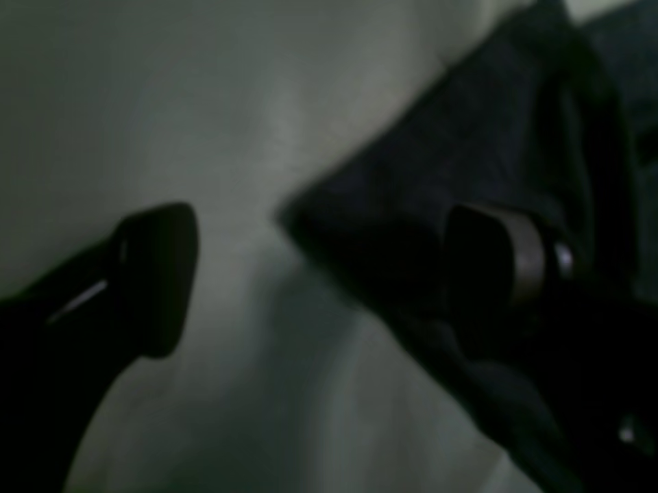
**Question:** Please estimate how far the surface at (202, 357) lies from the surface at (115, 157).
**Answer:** ~7.2 cm

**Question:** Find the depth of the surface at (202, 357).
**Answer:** ~13.1 cm

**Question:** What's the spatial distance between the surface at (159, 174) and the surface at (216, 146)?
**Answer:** ~2.1 cm

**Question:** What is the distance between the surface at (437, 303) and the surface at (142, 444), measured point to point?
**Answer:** ~12.2 cm

